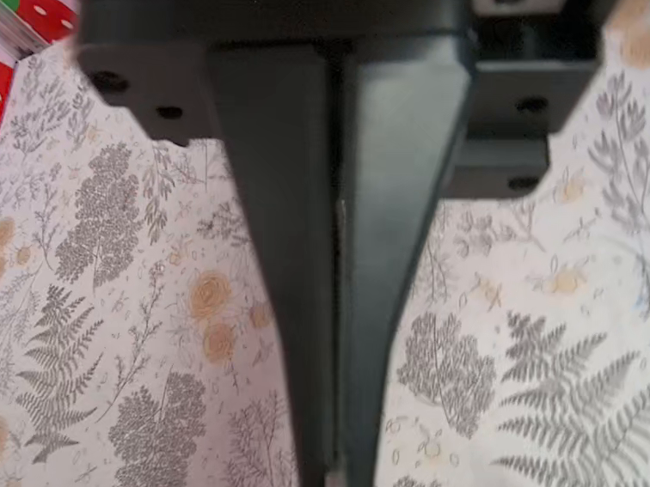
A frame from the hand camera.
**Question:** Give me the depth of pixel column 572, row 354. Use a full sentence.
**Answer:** The distance between the lens and pixel column 572, row 354 is 13.1 in.

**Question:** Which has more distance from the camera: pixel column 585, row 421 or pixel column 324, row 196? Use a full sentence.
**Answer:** Of pixel column 324, row 196 and pixel column 585, row 421, the camera is farther from pixel column 585, row 421.

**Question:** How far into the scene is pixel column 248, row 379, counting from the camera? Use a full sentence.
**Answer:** The camera sees pixel column 248, row 379 at a depth of 16.3 in.

